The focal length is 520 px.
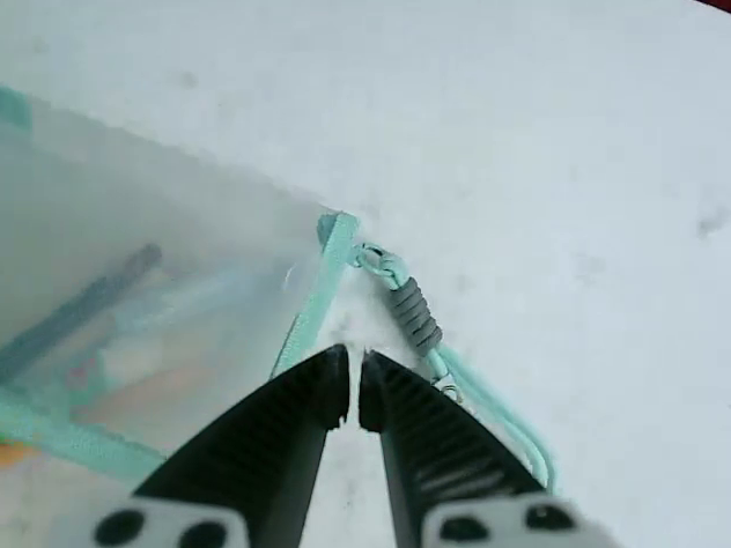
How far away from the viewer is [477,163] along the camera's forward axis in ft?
0.979

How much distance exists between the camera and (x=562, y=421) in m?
0.280

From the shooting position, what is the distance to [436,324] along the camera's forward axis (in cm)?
26.1

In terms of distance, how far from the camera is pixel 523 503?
0.080m

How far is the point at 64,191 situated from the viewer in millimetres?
252

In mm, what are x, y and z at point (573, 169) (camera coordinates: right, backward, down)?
(124, -310, -63)

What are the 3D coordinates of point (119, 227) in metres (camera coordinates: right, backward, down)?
(-0.118, -0.254, -0.022)

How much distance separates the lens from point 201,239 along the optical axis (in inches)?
10.25

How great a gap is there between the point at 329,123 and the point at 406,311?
4.41 inches

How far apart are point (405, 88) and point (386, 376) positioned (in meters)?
0.218

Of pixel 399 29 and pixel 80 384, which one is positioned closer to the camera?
pixel 80 384

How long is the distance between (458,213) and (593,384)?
0.121 m

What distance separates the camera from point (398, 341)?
0.269 m

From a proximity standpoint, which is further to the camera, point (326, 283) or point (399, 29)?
point (399, 29)

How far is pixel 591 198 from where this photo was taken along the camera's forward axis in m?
0.309

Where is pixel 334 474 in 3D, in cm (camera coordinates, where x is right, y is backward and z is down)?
(-1.5, -25.3, 9.7)

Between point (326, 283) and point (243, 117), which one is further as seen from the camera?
point (243, 117)

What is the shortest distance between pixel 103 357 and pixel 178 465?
175 millimetres

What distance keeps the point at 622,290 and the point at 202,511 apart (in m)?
0.286

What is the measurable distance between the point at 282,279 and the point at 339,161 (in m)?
0.072

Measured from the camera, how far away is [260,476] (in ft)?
0.293
